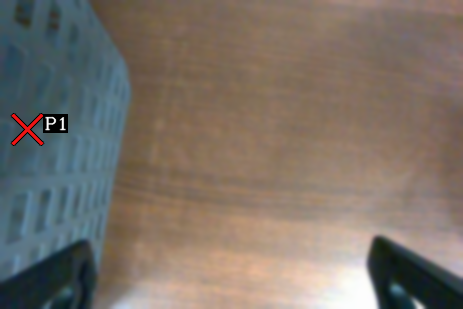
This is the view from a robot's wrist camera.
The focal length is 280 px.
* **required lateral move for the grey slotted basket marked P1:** Left.
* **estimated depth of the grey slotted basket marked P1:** 0.17 meters.
